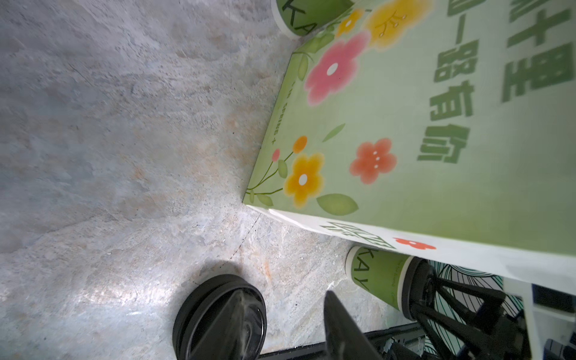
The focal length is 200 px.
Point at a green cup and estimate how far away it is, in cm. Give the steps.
Location: (381, 270)
Edge pixels: (346, 273), (411, 287)
Size in the image = sqrt((411 - 346)**2 + (287 - 273)**2) = 66 px
Actual size ~ 10.4 cm
Depth = focal length * actual size / size in the image = 200 * 10.4 / 66 = 31.5 cm
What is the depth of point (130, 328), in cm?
17.3
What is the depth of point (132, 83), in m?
0.17
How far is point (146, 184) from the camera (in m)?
0.18
